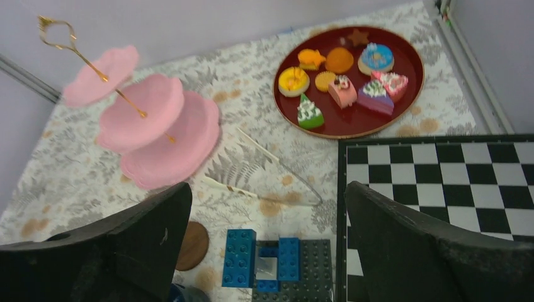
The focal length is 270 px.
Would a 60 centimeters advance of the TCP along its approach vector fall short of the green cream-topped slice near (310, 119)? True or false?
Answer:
false
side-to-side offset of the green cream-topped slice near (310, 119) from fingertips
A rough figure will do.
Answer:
Close to 8 centimeters to the right.
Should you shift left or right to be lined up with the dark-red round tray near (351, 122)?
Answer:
right
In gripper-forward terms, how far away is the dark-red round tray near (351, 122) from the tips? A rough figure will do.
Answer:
31 centimeters from the fingertips.
